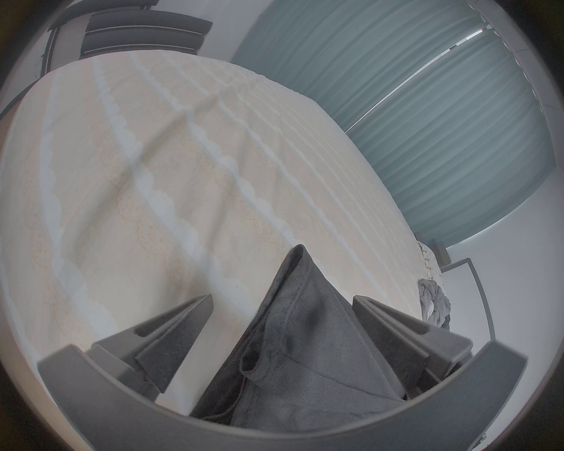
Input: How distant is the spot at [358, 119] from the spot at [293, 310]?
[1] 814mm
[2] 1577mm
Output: [2]
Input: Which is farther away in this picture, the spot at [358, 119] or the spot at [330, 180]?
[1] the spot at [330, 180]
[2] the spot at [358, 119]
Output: [2]
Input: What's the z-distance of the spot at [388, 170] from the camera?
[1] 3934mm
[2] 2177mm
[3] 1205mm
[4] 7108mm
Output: [3]
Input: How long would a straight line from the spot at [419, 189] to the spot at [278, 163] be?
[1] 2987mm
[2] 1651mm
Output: [2]
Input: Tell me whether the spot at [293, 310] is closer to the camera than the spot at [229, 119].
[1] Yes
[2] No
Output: [1]
